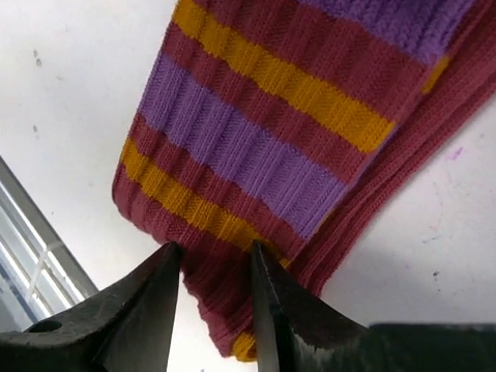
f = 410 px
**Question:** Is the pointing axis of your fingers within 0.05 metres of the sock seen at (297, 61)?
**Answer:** No.

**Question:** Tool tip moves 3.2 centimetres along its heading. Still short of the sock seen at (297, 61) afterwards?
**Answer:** No.

